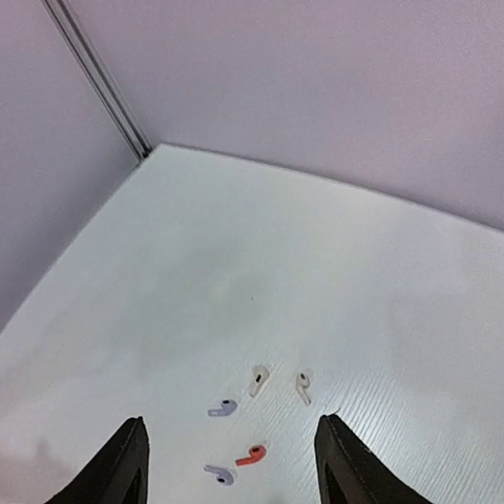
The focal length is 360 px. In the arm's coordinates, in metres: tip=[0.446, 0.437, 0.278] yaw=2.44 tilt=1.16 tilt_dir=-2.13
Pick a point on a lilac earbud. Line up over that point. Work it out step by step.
Lilac earbud: pixel (229, 406)
Where the gripper would land: (320, 476)
Gap right in the picture: about -0.084 m
Gap up in the picture: about 0.079 m
Picture right, in the arm's axes = (cos(yaw), sin(yaw)) = (cos(2.44), sin(2.44)) = (-0.764, 0.645)
Picture up, in the arm's axes = (-sin(yaw), cos(yaw)) = (-0.645, -0.764)
Move = gap right * picture right + gap up * picture up = -0.084 * (-0.764, 0.645) + 0.079 * (-0.645, -0.764) = (0.013, -0.115) m
New position = tip + move = (0.446, 0.437) + (0.013, -0.115) = (0.459, 0.322) m
Length of the move = sqrt(0.013^2 + (-0.115)^2) = 0.116 m
Lined up before the move (within 0.02 m)? 0.116 >= 0.02, so no
